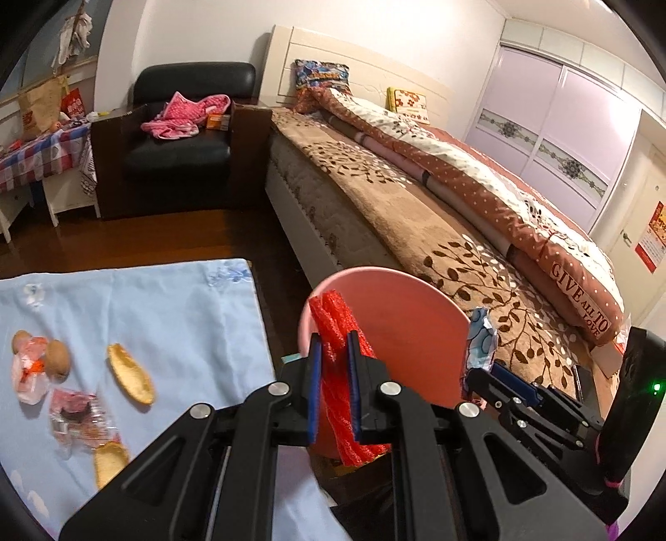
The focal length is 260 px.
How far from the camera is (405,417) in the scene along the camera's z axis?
6.3 cm

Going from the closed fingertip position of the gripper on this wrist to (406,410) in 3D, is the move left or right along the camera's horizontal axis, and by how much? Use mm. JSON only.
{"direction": "right", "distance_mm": 22}

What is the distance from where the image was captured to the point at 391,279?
33.3 cm

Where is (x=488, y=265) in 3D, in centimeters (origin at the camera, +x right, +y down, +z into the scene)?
(30.3, -1.7, 43.9)

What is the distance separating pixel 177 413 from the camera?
16.7cm

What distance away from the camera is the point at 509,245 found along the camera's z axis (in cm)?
47.5

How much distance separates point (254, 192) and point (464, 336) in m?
1.215

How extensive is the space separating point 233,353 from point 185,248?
0.958 m

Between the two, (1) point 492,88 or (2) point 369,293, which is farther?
(1) point 492,88

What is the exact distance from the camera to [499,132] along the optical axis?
2051 mm

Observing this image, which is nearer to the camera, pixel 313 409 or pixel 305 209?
pixel 313 409

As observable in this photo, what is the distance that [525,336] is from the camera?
0.325m

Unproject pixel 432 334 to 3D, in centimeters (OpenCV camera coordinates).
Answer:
(14.1, 8.7, 34.3)

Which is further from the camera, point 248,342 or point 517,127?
point 517,127

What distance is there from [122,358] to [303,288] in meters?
0.837

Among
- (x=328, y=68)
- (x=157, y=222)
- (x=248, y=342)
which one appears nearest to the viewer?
(x=248, y=342)

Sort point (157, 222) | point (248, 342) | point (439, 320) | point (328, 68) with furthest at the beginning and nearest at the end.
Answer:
point (328, 68), point (157, 222), point (439, 320), point (248, 342)

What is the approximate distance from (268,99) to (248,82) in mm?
195

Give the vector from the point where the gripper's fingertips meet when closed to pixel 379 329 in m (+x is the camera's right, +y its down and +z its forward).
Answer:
(0.071, 0.051, 0.254)

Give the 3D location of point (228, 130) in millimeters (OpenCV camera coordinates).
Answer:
(-568, -778, 1139)

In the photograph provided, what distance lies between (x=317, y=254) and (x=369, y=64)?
1661 mm

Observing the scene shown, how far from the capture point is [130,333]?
197mm

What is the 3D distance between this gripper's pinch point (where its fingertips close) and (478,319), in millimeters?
143

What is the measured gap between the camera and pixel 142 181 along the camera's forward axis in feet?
2.954

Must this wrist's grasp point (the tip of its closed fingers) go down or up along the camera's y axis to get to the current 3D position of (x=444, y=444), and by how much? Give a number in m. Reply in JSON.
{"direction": "down", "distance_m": 0.019}

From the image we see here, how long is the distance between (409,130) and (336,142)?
0.909 feet

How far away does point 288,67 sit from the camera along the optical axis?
1253 mm
